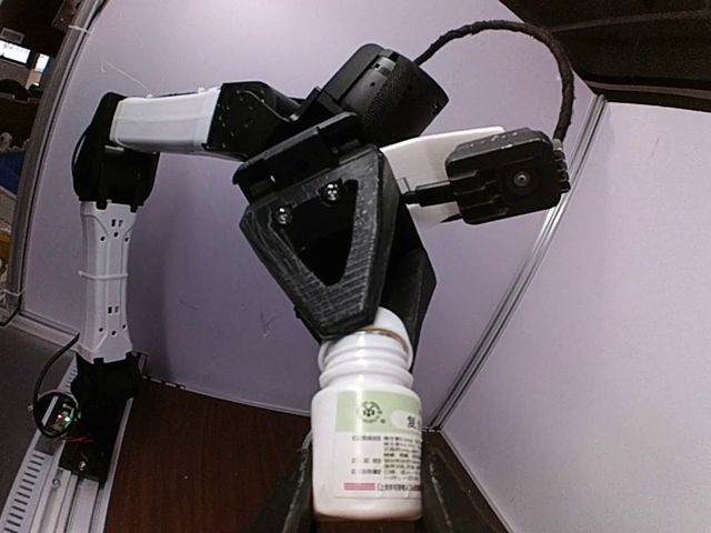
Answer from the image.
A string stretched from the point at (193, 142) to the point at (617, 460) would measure 775 mm.
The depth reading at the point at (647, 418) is 486 mm.
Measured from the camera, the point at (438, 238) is 755 mm away.
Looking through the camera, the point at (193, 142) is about 276 mm away.
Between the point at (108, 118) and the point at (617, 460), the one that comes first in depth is the point at (108, 118).
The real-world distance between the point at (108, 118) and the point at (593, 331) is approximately 863 mm.
